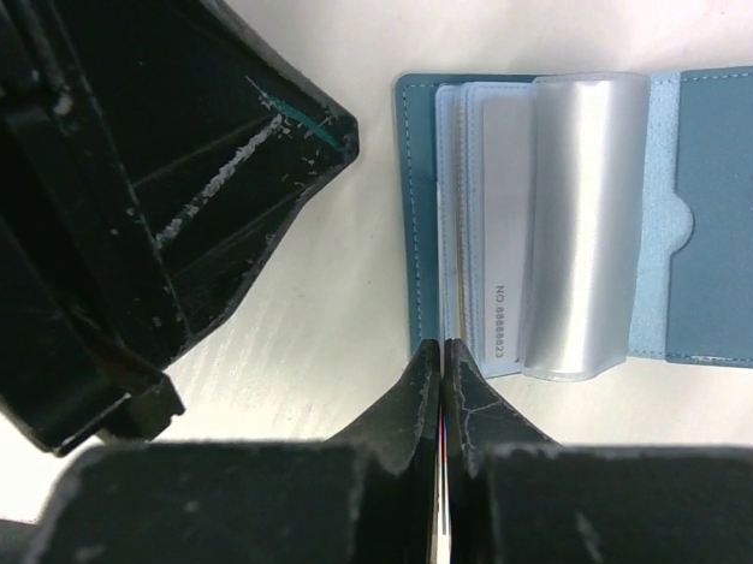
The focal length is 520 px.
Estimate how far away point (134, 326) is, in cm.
8.4
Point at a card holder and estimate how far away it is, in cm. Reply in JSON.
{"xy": [646, 215], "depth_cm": 17.2}
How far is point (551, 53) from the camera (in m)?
0.173
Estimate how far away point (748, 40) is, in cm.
19.6
